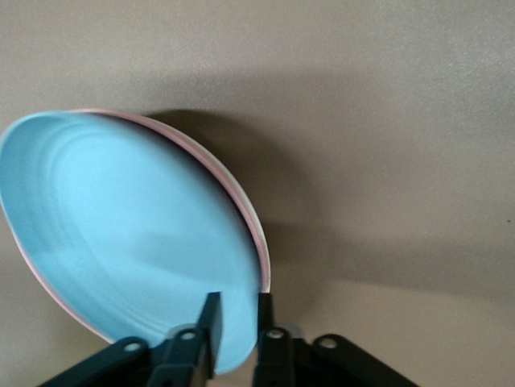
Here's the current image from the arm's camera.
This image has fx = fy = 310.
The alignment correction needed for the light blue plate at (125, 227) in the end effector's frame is 0.076 m left and 0.033 m up.
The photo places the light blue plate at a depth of 0.204 m.
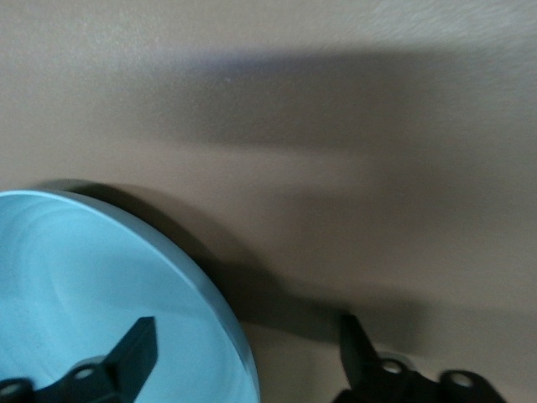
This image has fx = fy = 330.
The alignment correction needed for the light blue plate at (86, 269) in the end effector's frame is 0.100 m left and 0.016 m up.
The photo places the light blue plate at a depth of 0.195 m.
